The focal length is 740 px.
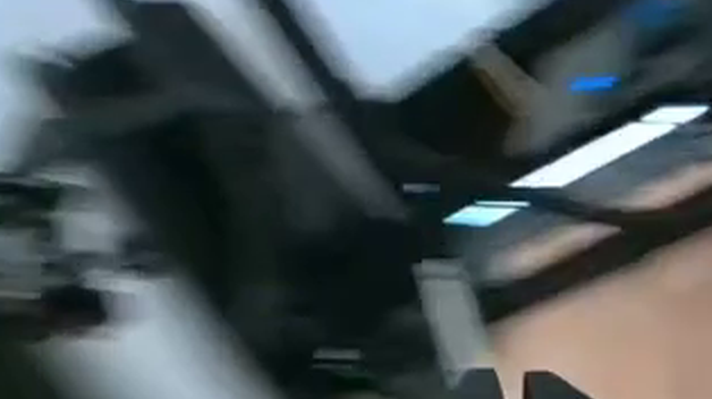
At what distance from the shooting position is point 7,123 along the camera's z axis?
91.88 inches

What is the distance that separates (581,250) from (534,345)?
5.39 inches

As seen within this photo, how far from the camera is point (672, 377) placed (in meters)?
0.567

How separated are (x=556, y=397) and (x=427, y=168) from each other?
71.5 centimetres

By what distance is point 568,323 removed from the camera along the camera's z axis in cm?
74.6

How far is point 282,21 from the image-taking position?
740mm

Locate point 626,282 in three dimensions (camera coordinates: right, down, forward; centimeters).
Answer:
(28.7, 8.7, 74.5)

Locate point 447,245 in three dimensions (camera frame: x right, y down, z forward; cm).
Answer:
(10.5, 5.3, 82.2)

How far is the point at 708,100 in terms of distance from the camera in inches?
28.50

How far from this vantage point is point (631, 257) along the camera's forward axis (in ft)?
2.548

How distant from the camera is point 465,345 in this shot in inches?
32.28

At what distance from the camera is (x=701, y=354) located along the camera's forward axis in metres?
0.569

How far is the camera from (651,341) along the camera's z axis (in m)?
0.626

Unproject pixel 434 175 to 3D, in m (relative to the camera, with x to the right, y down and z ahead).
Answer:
(0.087, -0.025, 0.803)
